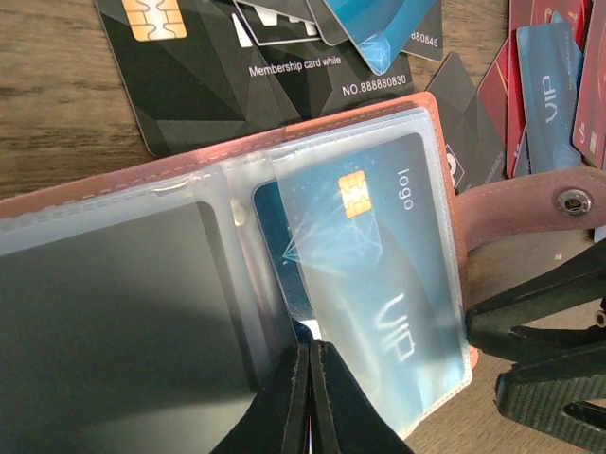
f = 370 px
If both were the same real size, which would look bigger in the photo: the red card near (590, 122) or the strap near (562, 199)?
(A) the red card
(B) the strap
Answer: (B)
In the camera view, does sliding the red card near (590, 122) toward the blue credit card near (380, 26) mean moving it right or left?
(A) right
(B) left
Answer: (B)
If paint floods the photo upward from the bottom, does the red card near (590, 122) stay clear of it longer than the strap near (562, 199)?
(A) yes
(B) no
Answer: (A)
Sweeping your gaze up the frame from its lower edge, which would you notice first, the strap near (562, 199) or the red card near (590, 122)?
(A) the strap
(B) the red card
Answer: (A)
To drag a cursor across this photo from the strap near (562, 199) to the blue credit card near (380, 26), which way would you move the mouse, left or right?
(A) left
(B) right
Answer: (A)
